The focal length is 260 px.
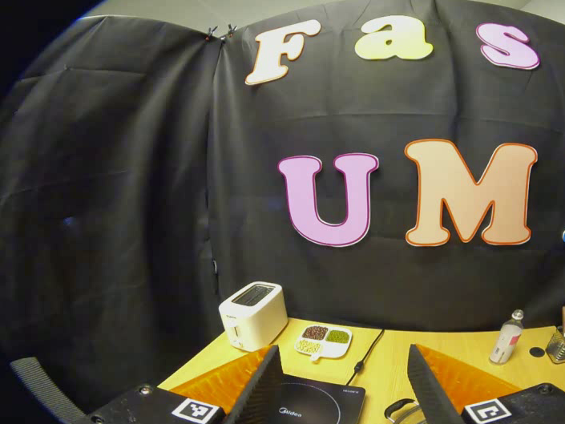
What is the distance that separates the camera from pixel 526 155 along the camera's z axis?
1.308 feet

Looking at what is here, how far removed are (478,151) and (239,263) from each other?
2.740 feet

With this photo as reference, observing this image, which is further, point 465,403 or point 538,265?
point 538,265

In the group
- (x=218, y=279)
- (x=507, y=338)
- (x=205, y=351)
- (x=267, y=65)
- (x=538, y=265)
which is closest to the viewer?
(x=507, y=338)

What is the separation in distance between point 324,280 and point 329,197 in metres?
0.285

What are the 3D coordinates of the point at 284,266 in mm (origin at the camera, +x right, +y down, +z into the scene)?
(1, 195, 798)

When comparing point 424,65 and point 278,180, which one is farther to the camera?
point 278,180

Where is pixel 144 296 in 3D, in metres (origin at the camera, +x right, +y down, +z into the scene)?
(-0.472, 0.290, 0.716)

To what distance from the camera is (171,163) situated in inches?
32.24

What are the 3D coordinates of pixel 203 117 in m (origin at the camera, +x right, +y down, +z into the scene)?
(-0.325, -0.411, 0.904)

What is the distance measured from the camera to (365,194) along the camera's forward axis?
0.632 meters

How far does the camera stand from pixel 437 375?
0.276ft

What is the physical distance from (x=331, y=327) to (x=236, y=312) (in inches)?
11.96

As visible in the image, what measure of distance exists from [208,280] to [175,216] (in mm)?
297

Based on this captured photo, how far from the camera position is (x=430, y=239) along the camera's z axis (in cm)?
56.1

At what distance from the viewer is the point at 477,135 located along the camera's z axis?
18.21 inches

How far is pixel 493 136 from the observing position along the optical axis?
441 millimetres

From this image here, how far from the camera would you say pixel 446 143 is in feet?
1.641

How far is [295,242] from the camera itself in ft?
2.501

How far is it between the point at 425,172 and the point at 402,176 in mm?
61

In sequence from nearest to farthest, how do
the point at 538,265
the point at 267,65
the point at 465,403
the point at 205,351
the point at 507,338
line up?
the point at 465,403 < the point at 507,338 < the point at 538,265 < the point at 205,351 < the point at 267,65

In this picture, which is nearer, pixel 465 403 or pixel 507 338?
pixel 465 403

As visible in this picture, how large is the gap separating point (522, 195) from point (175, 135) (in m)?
1.075
